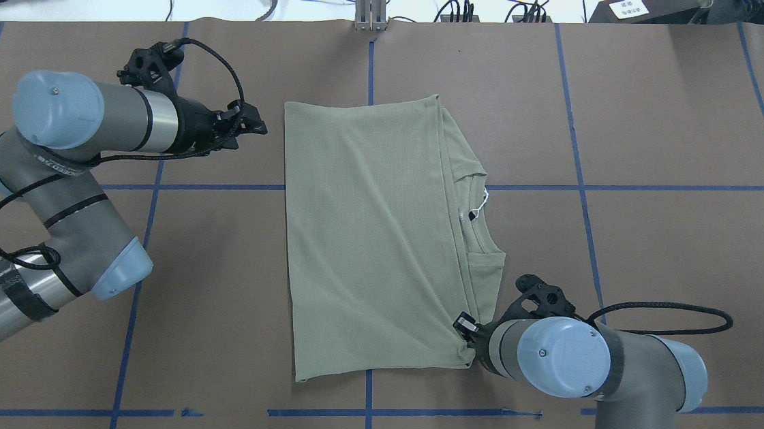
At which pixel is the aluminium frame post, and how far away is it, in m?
(369, 15), 0.990 m
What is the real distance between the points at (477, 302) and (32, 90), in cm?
66.3
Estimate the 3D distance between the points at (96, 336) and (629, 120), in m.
1.062
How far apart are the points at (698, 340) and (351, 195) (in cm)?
64.9
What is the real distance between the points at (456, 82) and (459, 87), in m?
0.012
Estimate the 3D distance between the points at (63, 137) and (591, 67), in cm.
96.0
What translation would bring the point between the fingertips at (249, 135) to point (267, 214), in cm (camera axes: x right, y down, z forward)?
0.1, 12.1, 11.5
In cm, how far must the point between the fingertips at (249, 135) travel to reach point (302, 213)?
16.8
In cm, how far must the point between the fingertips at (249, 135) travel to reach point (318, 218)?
18.9
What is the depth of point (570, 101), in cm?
97.4
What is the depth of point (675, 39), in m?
1.030
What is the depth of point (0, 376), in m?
0.764
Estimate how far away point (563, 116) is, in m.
0.960
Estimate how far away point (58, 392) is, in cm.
76.2
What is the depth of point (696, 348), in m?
0.799
